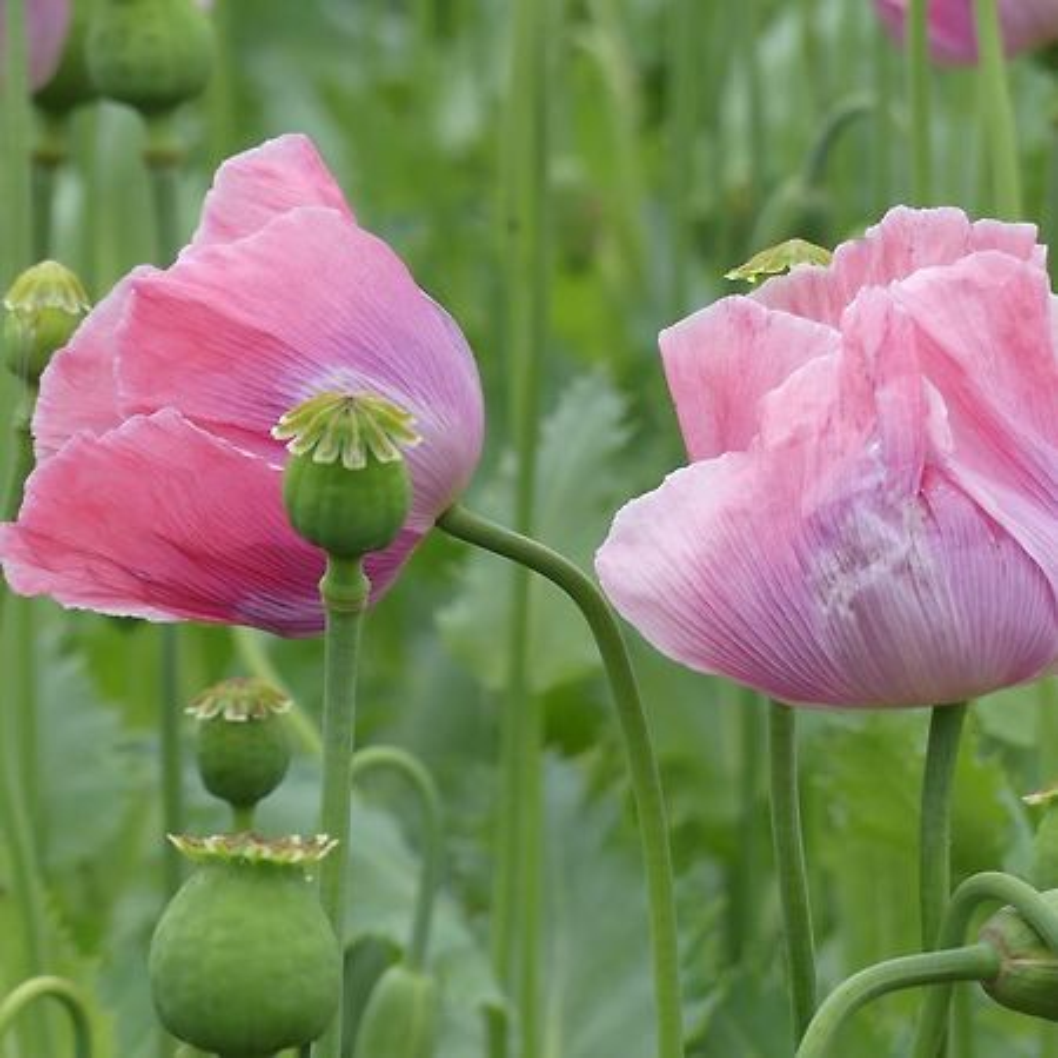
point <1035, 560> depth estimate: 0.857 metres
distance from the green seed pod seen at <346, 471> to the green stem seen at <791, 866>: 0.144 metres
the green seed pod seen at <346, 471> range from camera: 0.799 metres
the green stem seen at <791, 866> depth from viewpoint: 0.896 metres
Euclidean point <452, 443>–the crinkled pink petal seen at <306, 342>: 0.033 metres
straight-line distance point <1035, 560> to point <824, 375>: 0.050 metres
